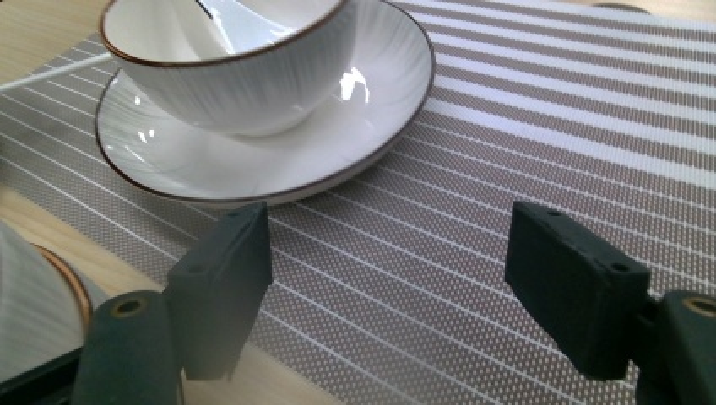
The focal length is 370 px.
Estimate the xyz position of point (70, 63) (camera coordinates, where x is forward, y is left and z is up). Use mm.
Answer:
(287, 226, 109)

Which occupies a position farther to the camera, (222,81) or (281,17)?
(281,17)

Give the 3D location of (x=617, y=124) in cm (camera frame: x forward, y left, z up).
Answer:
(19.1, -13.7, 4.1)

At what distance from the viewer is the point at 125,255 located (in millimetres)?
174

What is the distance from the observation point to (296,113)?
0.165 m

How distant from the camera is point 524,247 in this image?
0.299ft

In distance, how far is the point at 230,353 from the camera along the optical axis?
0.242 ft

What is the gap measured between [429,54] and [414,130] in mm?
40

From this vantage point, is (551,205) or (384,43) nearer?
(551,205)

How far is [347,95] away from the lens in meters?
0.216

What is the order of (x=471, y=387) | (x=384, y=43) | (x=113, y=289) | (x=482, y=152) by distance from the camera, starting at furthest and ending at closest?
(x=384, y=43) → (x=482, y=152) → (x=113, y=289) → (x=471, y=387)

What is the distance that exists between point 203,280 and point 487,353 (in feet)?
0.358

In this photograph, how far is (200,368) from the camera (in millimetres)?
69

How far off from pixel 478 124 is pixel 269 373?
0.526 ft

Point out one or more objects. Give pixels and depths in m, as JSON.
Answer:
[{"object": "white saucer", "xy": [338, 144], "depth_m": 0.192}]

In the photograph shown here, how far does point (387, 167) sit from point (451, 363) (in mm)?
97

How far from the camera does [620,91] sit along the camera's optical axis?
0.673ft

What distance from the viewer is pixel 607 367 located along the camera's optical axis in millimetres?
69
